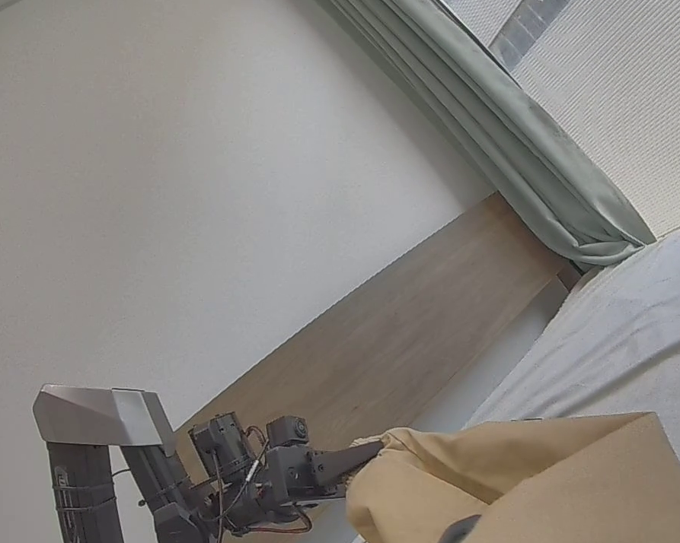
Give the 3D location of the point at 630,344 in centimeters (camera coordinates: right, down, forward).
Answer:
(56.0, 13.8, 62.0)

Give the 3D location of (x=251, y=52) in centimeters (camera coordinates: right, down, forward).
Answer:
(-39.0, -85.5, 153.8)

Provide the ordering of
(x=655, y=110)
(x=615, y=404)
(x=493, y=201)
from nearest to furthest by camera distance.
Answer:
(x=615, y=404) → (x=655, y=110) → (x=493, y=201)

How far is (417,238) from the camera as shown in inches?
53.11

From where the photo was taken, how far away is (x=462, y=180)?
1.468 m

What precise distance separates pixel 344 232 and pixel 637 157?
1.001 metres

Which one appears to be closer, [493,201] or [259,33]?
[493,201]

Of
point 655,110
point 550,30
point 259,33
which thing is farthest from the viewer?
point 259,33

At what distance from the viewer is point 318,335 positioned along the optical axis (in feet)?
3.635

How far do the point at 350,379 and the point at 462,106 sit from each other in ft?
3.307

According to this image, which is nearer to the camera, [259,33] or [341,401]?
[341,401]

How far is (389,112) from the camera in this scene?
154.1 cm

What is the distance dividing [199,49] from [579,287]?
170.3 cm

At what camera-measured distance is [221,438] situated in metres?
0.466

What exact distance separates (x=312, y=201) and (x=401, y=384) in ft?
2.143

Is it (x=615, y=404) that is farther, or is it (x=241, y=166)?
(x=241, y=166)

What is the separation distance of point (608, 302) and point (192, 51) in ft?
5.640

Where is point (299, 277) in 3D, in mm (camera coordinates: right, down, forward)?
(-122, 16, 1235)

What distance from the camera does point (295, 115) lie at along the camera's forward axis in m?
1.460

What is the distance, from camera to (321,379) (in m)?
1.055

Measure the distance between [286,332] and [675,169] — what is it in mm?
1303

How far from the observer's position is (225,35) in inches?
61.07

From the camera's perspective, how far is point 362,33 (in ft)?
5.152
